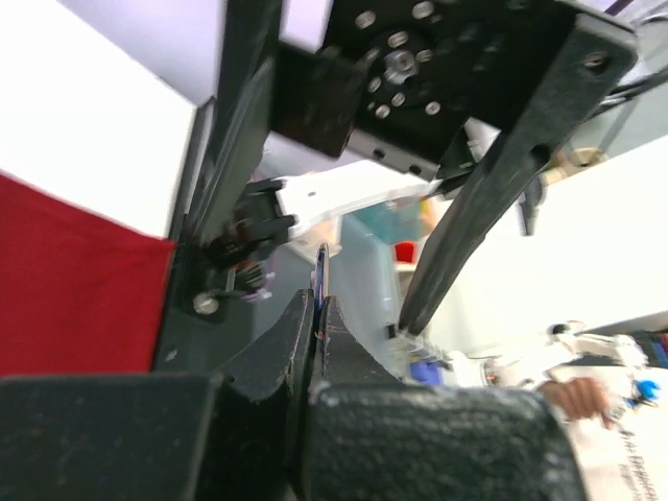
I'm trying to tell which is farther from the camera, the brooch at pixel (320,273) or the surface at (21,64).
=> surface at (21,64)
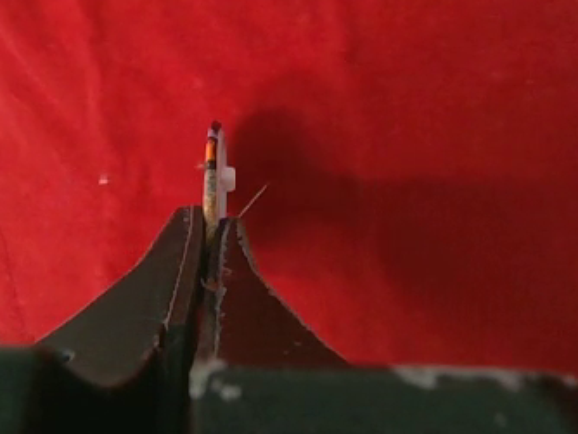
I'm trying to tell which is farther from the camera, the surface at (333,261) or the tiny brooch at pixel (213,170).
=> surface at (333,261)
